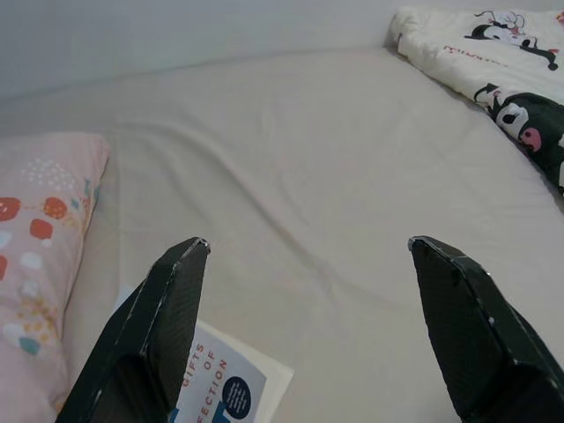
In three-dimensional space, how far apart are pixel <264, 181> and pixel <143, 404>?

That's roughly 52.0 cm.

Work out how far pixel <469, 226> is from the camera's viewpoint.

Around 51.0 cm.

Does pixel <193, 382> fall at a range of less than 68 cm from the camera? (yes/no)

yes

